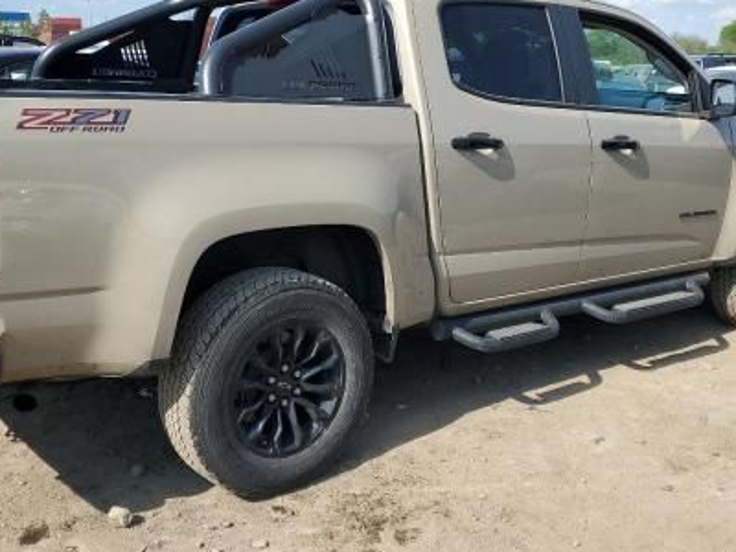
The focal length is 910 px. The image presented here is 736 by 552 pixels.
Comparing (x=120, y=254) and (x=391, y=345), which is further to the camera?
(x=391, y=345)

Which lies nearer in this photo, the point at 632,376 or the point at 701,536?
the point at 701,536

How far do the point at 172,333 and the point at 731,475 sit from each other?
231 cm

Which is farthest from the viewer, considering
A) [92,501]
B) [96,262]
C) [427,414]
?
[427,414]

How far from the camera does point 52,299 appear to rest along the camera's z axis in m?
2.84

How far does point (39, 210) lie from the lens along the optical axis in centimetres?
273

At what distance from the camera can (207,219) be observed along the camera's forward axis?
3048mm

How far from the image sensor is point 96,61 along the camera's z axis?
4.72 meters

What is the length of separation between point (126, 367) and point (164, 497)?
27.0 inches

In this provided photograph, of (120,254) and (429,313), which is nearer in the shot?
(120,254)

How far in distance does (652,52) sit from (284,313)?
273 cm

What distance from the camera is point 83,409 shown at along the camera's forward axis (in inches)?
163

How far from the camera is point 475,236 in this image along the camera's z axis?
386 cm

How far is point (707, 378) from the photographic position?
4.80 metres

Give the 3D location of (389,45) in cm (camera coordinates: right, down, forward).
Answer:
(9, -95, 370)

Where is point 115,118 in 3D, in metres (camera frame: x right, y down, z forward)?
(-0.80, -0.50, 2.83)

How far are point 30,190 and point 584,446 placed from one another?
2526 mm

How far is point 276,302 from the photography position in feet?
10.7

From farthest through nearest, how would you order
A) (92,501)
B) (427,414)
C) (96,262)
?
1. (427,414)
2. (92,501)
3. (96,262)

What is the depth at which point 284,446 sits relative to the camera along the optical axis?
3.50m

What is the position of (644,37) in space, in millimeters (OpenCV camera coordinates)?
(1465, -1262, 4780)

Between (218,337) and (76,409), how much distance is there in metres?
1.34

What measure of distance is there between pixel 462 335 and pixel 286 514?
3.48 feet
